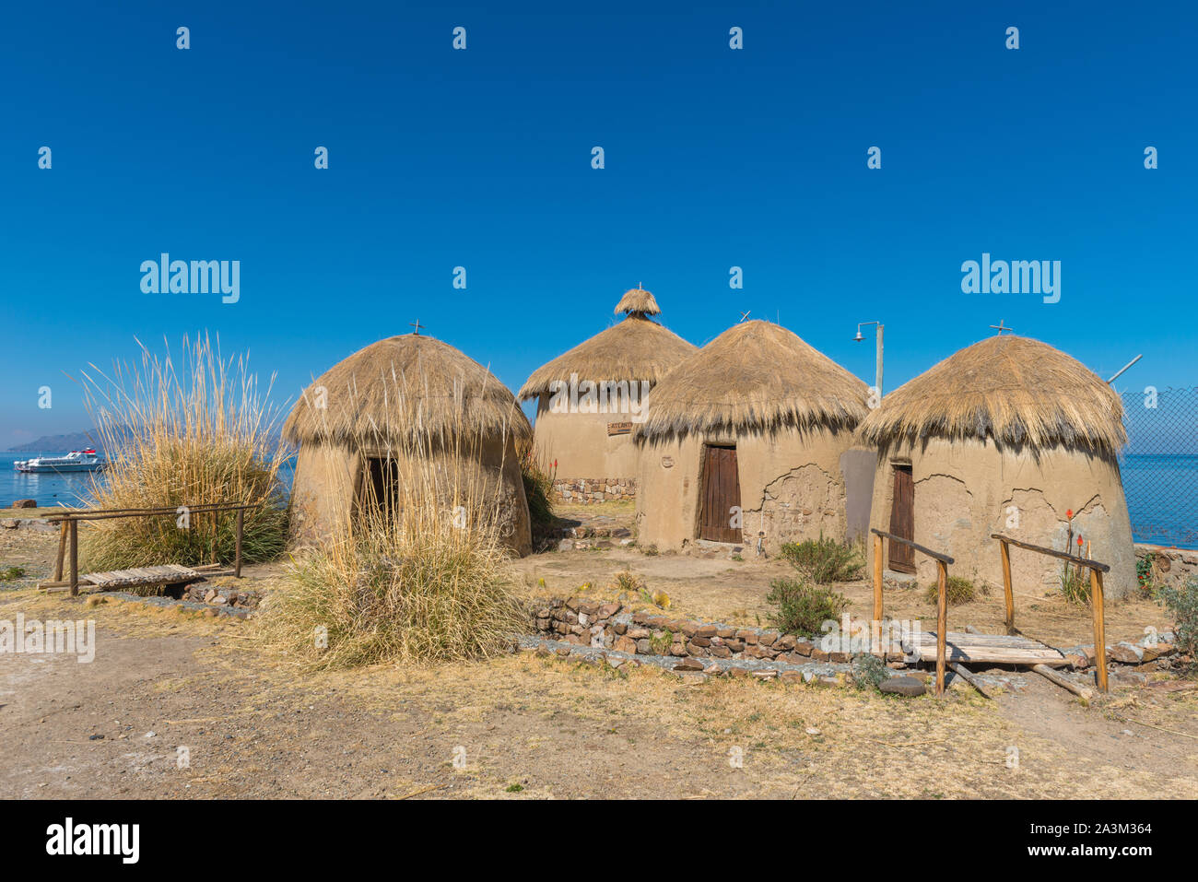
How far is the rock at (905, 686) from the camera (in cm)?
522.3
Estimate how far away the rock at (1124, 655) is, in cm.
590.2
